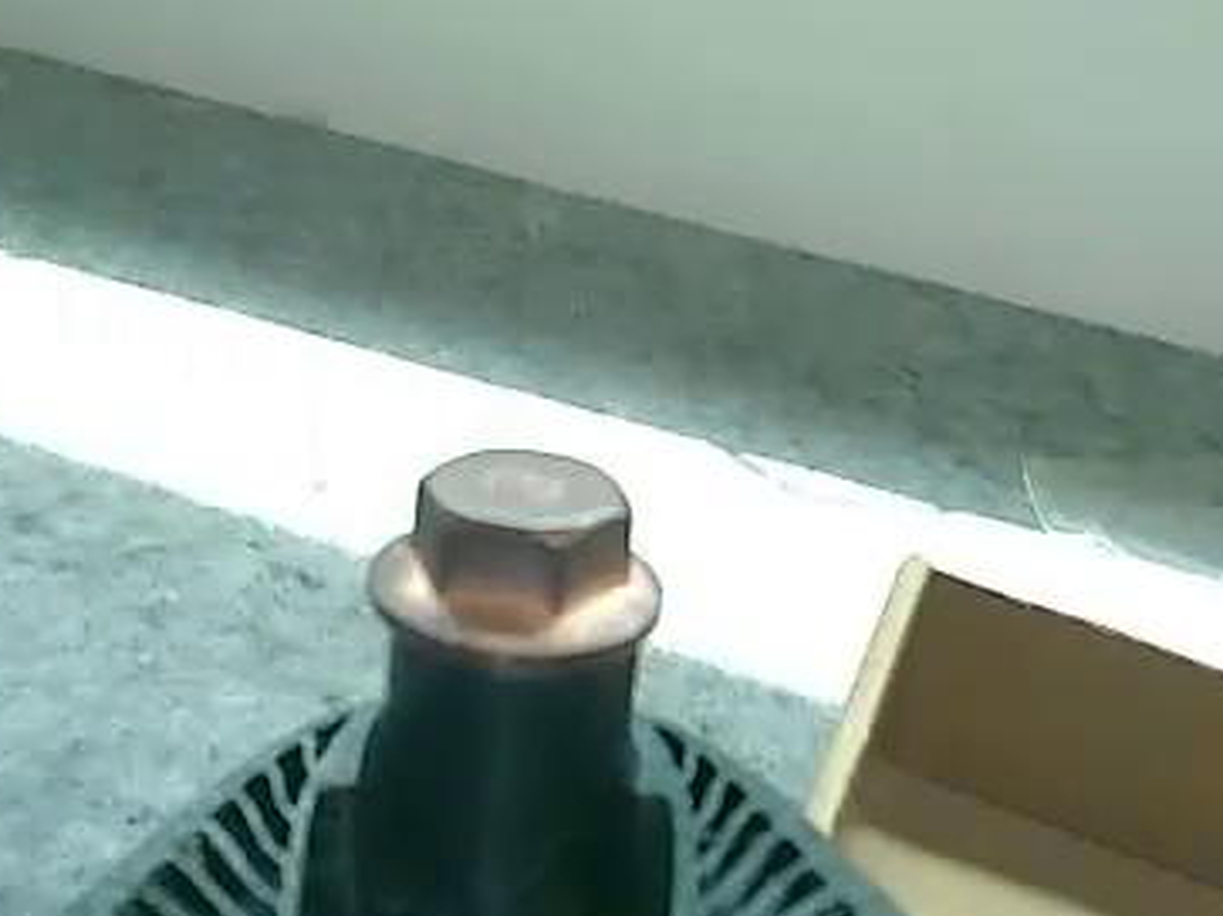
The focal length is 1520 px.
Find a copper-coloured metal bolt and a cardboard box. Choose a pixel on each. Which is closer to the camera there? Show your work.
Copper-coloured metal bolt: at (518, 569), depth ≈ 10.3 cm
Cardboard box: at (1035, 775), depth ≈ 28.2 cm
Depths: 10.3 < 28.2
Closer to the camera: copper-coloured metal bolt
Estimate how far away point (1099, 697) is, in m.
0.269
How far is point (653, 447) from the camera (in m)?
0.370
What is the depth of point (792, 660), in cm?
31.6
